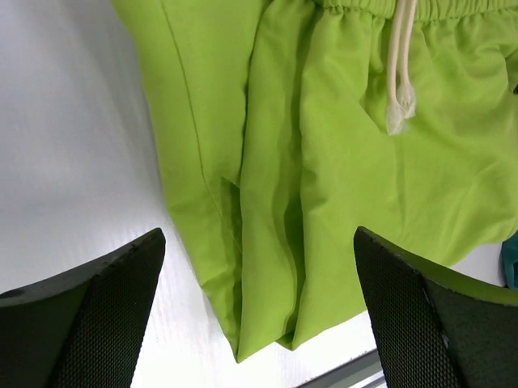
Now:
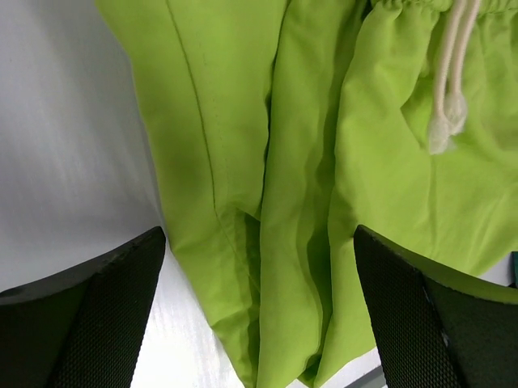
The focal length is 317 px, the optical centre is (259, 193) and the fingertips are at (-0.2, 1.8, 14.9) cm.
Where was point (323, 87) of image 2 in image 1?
[288, 76]
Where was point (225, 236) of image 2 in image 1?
[212, 201]
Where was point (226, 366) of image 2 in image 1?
[214, 326]
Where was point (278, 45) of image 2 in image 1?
[252, 44]
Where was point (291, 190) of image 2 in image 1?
[265, 161]
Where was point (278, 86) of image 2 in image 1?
[253, 76]
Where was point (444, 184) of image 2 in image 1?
[413, 170]
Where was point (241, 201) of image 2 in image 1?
[224, 169]
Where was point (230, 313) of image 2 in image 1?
[217, 273]
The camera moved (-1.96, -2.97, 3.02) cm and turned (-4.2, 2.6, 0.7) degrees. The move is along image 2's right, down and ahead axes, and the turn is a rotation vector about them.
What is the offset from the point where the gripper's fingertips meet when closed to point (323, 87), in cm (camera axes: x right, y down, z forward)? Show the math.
Match in image 1: (288, 76)
Lens distortion: small
With the camera's turn undone = (288, 76) rotated by (4.2, -2.6, -0.7) degrees = (273, 49)
Shift in x = 273 - 323 = -50 px
Pixels from centre = 273 - 259 = 14 px
Depth = (focal length * move right - pixels from centre * move ahead) / shift = (317 * (-1.96) - 14 * 3.02) / (-50) = (-621.32 - 42.28) / (-50) = -663.6 / (-50) = 13.3 cm
Right of the camera = (x - centre x) * depth / focal length = (323 - 259) * 13.3 / 317 = 2.7 cm
Down from the camera = (y - centre y) * depth / focal length = (87 - 193) * 13.3 / 317 = -4.4 cm
Offset = (right, down, depth) - fingertips = (2.7, -4.4, 13.3) - (-0.2, 1.8, 14.9) = (2.9, -6.2, -1.6) cm
Between the fingers? no
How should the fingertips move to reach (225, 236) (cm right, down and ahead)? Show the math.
Match in image 1: (212, 201)
Lens distortion: small
With the camera's turn undone = (212, 201) rotated by (4.2, -2.6, -0.7) degrees = (197, 178)
Shift in y = 178 - 236 = -58 px
Pixels from centre = 178 - 193 = -15 px
Depth = (focal length * move down - pixels from centre * move ahead) / shift = (317 * (-2.97) - (-15) * 3.02) / (-58) = (-941.49 - (-45.3)) / (-58) = -896.19 / (-58) = 15.5 cm
Right of the camera = (x - centre x) * depth / focal length = (225 - 259) * 15.5 / 317 = -1.7 cm
Down from the camera = (y - centre y) * depth / focal length = (236 - 193) * 15.5 / 317 = 2.1 cm
Offset = (right, down, depth) - fingertips = (-1.7, 2.1, 15.5) - (-0.2, 1.8, 14.9) = (-1.5, 0.3, 0.6) cm
Between the fingers? yes
